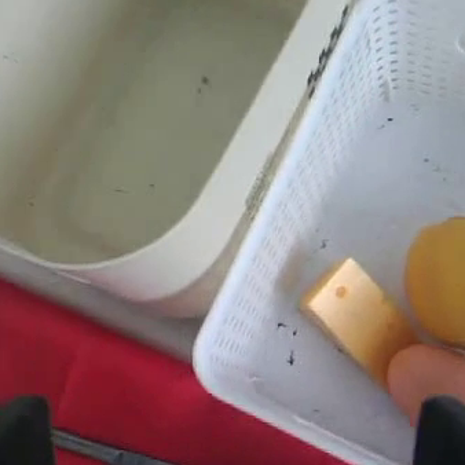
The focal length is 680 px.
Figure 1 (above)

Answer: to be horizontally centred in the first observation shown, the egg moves left.
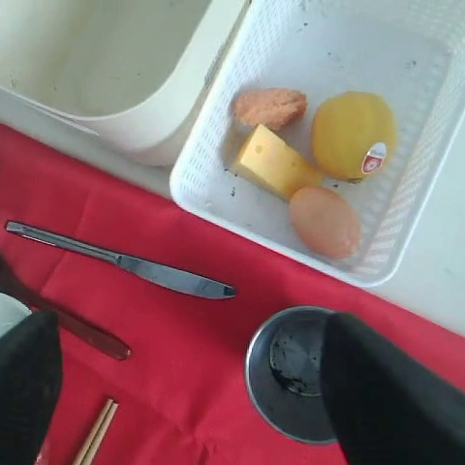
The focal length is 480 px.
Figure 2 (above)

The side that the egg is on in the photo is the right.
